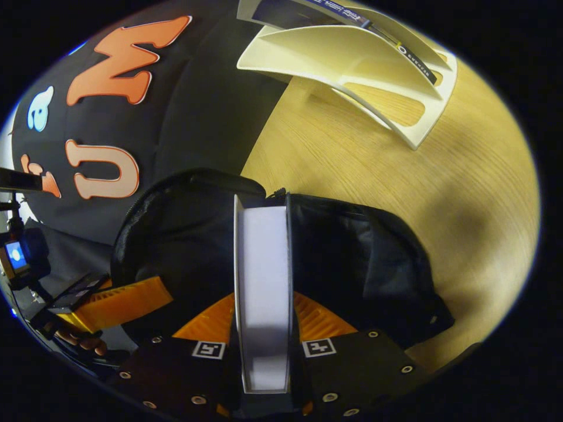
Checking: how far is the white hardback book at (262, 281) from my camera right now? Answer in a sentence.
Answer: I'd estimate 10.6 cm.
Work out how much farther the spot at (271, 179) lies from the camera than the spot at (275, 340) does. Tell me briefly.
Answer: Something like 39.2 cm.
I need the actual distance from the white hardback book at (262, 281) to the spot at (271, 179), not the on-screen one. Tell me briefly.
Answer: About 40.5 cm.
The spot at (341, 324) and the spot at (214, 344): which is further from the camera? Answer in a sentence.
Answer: The spot at (341, 324), it's more distant.
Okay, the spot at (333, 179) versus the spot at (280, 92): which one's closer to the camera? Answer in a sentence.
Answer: The closer one is the spot at (333, 179).
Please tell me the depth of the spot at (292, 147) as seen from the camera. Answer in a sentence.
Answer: Its depth is about 41.8 cm.
